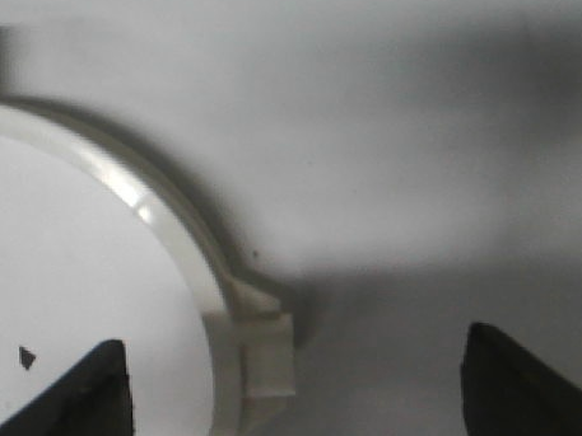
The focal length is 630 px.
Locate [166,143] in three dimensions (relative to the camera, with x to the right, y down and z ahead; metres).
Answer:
(-0.030, -0.018, 0.150)

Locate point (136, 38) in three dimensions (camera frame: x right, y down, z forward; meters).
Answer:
(-0.036, -0.042, 0.147)

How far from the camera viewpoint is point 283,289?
15.5cm

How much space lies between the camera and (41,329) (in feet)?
0.511

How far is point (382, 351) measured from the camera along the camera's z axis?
0.518 feet

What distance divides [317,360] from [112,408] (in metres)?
0.067

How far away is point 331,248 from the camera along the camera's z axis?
0.154 meters

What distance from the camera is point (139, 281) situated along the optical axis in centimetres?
15.5

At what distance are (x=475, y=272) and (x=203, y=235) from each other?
0.068 m

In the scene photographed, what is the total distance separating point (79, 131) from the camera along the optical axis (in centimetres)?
13.4

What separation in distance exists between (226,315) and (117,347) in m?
0.031

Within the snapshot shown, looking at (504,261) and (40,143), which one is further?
(504,261)

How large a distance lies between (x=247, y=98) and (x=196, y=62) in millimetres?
14

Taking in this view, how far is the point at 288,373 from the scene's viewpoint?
142 millimetres

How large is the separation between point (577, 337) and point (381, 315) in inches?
1.94

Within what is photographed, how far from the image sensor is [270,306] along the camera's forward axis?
0.471ft

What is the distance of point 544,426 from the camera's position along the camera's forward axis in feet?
0.274

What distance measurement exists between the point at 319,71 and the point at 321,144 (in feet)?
0.056

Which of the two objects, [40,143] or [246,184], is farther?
[246,184]

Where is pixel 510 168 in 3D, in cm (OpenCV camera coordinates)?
(5.3, -1.2, 15.3)
